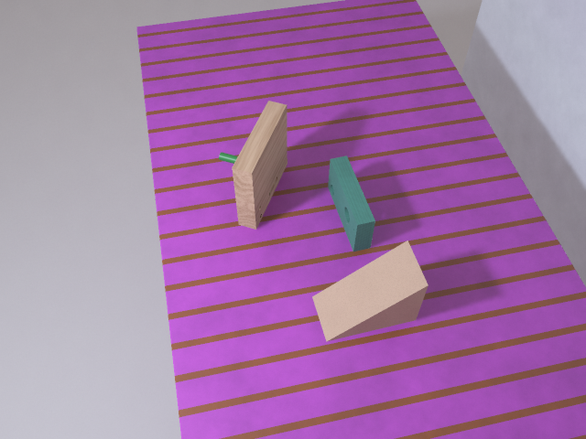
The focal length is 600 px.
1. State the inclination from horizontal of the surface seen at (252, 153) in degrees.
~0°
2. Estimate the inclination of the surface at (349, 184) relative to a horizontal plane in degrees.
~0°
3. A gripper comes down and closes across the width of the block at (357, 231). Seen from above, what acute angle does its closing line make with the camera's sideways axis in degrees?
~15°
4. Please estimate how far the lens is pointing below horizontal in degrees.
~53°
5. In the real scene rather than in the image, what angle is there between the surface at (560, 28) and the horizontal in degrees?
~90°
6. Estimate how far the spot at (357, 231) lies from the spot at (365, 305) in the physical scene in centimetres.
~12 centimetres
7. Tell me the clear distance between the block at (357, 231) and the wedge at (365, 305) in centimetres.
~6 centimetres
